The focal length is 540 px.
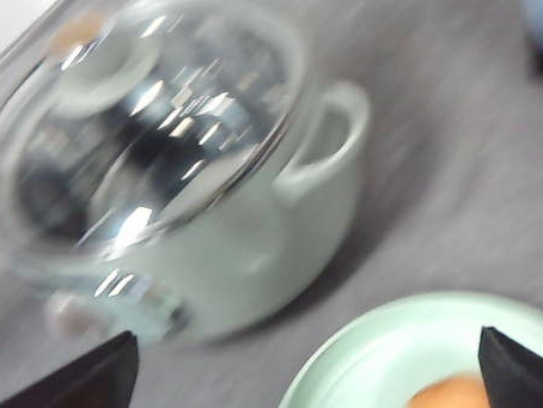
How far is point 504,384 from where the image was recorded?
108mm

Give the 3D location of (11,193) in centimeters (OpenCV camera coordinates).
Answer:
(-17.6, -0.7, 38.2)

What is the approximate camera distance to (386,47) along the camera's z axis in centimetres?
51.9

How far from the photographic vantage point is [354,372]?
13.05 inches

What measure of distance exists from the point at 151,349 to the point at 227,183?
0.609ft

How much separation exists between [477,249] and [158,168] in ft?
0.88

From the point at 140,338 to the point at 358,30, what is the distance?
14.66 inches

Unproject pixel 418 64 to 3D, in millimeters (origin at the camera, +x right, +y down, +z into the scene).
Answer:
(134, -128, 490)

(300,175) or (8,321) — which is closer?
(300,175)

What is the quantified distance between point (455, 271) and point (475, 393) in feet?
0.37

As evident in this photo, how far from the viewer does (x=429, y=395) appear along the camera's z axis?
0.27 metres

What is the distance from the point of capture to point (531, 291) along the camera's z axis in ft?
1.08

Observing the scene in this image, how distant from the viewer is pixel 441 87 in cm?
46.2

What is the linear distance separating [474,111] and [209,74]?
21.6 cm

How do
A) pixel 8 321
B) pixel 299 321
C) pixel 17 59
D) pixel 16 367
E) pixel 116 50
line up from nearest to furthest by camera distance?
1. pixel 116 50
2. pixel 299 321
3. pixel 16 367
4. pixel 8 321
5. pixel 17 59

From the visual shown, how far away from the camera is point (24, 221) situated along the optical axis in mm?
361

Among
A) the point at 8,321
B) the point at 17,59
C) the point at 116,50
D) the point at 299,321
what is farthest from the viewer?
the point at 17,59

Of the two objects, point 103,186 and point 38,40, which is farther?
point 38,40

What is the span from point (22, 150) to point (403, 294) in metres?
0.29

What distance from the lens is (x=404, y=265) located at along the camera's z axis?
1.227 ft

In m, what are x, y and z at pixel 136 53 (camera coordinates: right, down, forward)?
(-0.079, -0.089, 0.330)

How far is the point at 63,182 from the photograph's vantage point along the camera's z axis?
0.43 meters

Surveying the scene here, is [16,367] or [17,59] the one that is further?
[17,59]
